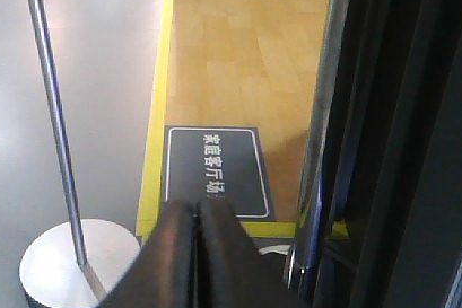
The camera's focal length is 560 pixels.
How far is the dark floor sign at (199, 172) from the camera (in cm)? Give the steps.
True span ~ 29.6 cm
Opposite edges: (163, 172), (265, 174)
Span in pixels = sqrt((265 - 163)**2 + (174 - 172)**2) = 102 px
Distance = focal length * true span / span in pixels = 560 * 29.6 / 102 = 162.5 cm
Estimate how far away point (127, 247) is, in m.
1.288
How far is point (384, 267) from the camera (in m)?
0.378
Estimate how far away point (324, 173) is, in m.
1.010
